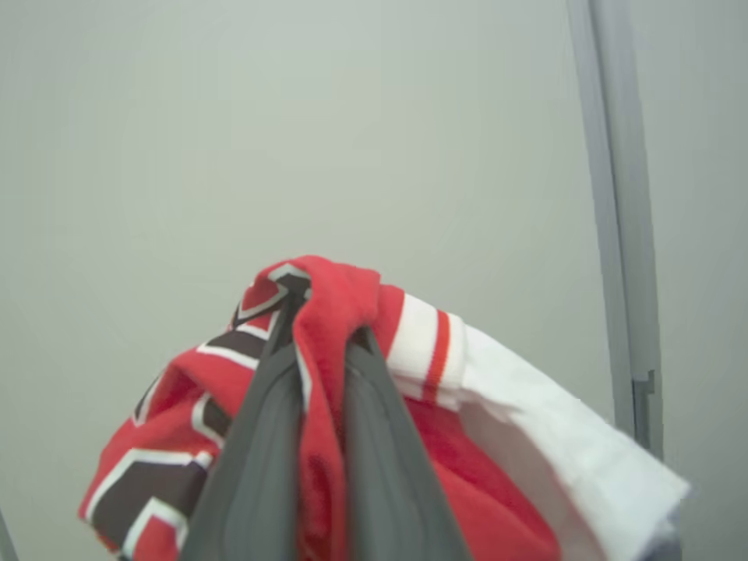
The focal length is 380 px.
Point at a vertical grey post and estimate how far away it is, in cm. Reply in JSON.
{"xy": [640, 384], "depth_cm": 50.9}
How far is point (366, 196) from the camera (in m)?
0.50
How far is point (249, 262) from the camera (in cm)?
52.4
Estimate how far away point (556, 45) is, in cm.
46.6
